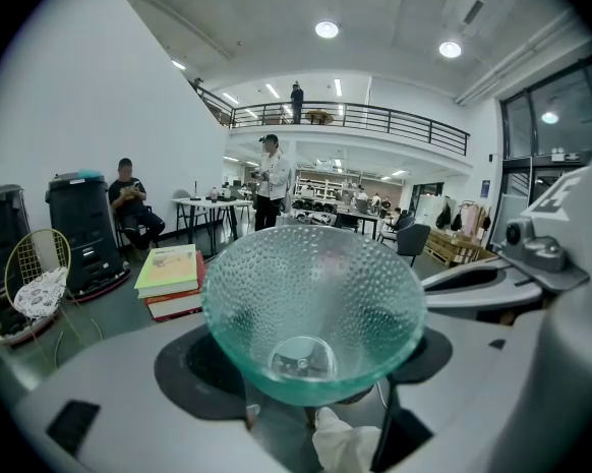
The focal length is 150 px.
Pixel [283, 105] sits 13.0ft from the camera.
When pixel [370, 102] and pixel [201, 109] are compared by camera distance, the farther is pixel [370, 102].
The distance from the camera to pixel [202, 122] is 7.6ft.
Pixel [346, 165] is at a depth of 14.7ft.
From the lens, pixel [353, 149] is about 13.0ft away.
